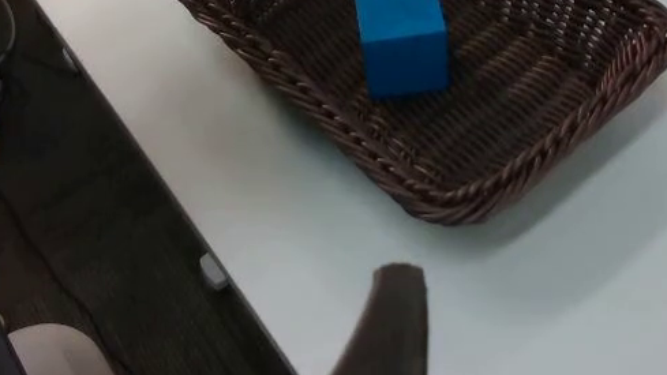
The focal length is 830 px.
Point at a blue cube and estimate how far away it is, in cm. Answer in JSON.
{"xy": [404, 33], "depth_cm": 47.4}
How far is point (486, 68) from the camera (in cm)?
52.1
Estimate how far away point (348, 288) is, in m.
0.44
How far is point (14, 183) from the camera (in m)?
1.46
